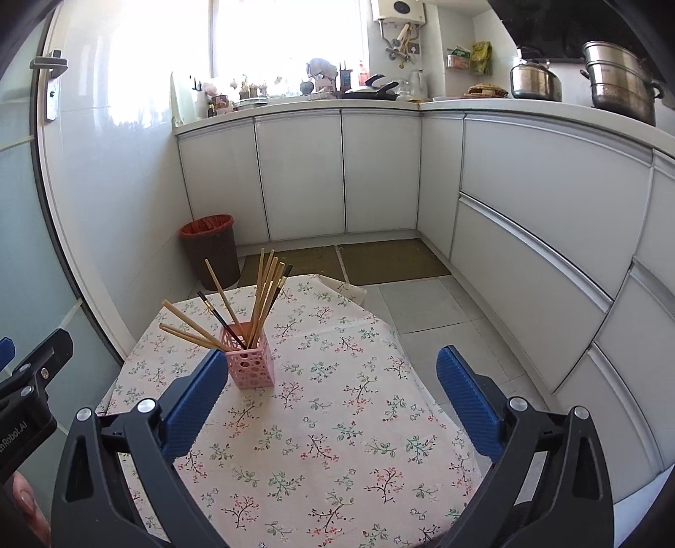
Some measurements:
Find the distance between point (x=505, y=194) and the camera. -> 643 millimeters.
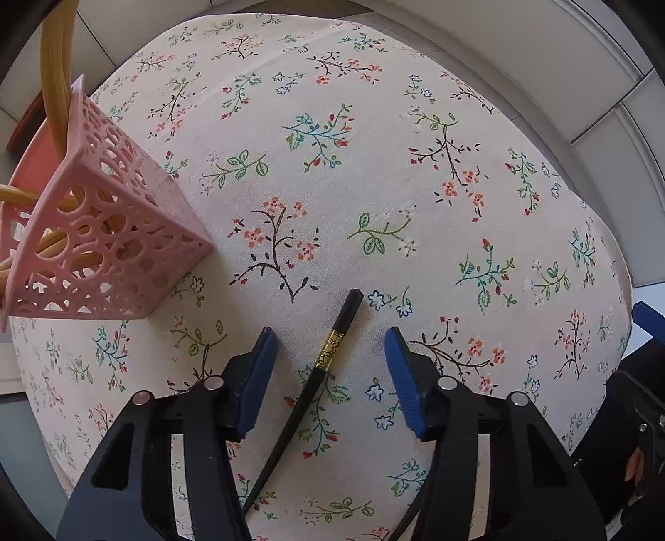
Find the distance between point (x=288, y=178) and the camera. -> 136 millimeters.
